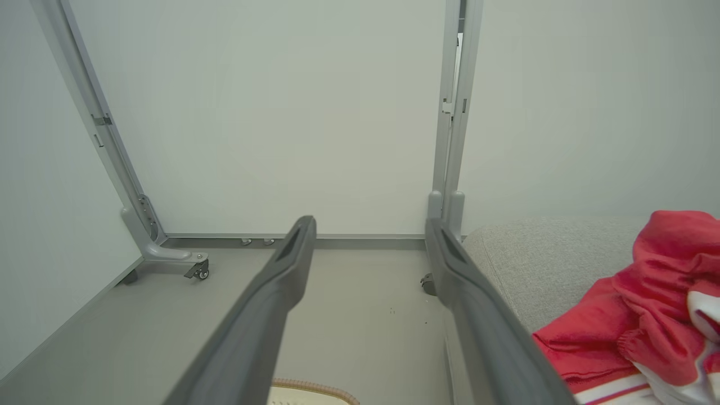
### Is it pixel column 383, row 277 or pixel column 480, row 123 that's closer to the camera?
pixel column 480, row 123

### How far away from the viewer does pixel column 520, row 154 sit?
751 millimetres

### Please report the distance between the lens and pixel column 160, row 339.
689 millimetres

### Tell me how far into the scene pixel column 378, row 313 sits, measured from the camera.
725 millimetres

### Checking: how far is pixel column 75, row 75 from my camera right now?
663 millimetres

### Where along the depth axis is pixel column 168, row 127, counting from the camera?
792 millimetres

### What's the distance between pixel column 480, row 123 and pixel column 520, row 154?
149 millimetres

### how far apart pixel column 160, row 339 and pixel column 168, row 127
582 millimetres

